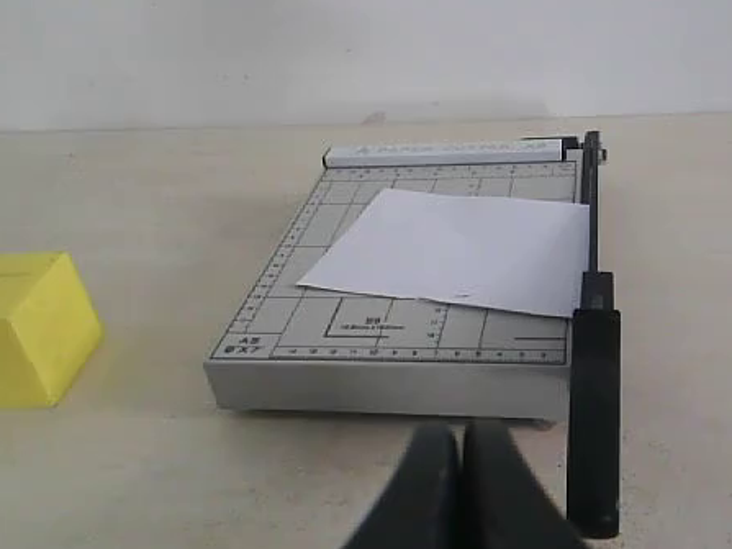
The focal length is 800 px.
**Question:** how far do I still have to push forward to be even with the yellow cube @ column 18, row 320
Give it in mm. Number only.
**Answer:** 277

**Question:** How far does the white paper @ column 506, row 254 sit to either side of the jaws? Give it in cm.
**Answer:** right by 3

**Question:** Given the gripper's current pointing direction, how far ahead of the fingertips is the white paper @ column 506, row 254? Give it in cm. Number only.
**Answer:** 31

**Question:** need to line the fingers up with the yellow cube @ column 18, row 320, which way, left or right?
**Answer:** left

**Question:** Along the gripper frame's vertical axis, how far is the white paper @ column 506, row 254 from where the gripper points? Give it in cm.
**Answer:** down by 8

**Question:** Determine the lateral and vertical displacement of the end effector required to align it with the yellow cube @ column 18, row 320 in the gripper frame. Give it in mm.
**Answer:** left by 221, down by 99

